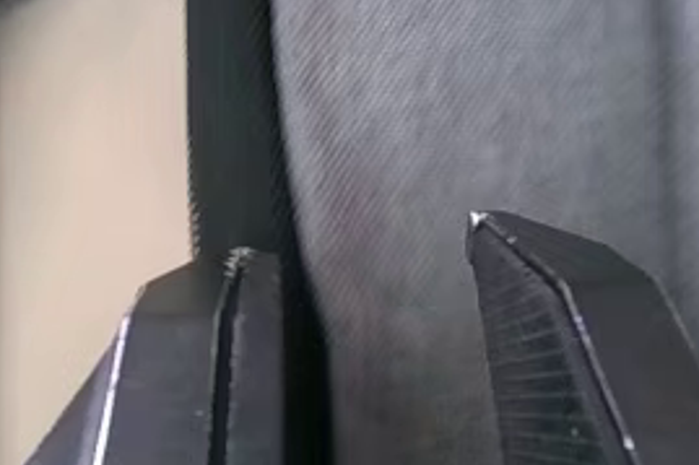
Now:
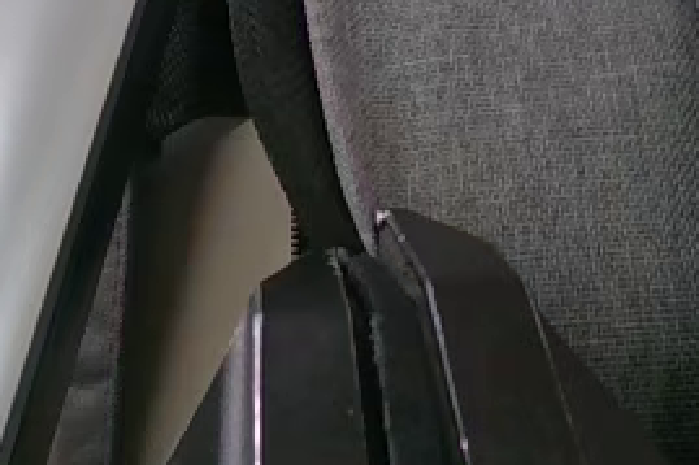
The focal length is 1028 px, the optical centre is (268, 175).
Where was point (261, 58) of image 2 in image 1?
moved
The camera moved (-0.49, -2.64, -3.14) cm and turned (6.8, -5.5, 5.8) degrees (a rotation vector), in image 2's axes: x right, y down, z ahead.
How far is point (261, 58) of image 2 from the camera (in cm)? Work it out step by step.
In image 1: it moved, so can't triangulate
Depth by eye ≈ 11.7 cm
